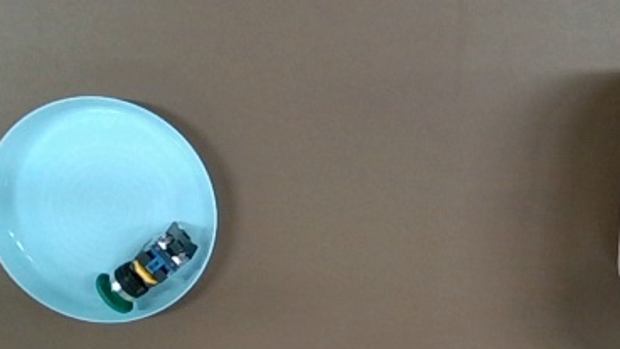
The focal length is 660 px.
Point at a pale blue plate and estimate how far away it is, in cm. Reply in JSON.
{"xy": [90, 177], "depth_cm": 52.9}
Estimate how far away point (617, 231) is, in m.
0.56
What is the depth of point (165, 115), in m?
0.52
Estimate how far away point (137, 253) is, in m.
0.54
